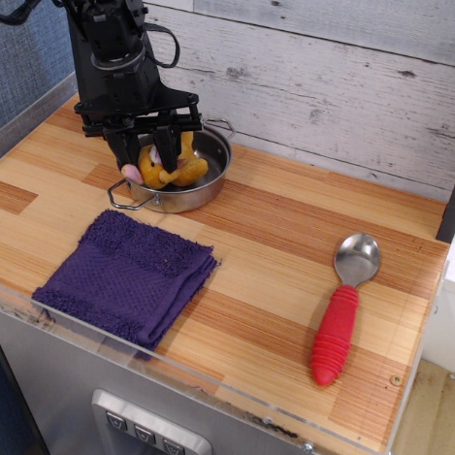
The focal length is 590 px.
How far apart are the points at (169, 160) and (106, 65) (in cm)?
9.8
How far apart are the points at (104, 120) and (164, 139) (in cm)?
5.2
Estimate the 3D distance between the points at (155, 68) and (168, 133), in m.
0.055
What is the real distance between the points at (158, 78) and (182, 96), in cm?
3.7
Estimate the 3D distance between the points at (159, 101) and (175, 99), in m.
0.012
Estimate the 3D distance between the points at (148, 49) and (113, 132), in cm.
7.0
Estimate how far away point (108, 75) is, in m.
0.435
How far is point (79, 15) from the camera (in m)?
0.413
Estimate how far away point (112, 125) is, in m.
0.474
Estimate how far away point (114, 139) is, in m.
0.477
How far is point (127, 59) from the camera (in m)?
0.421
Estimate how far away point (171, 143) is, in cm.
47.1
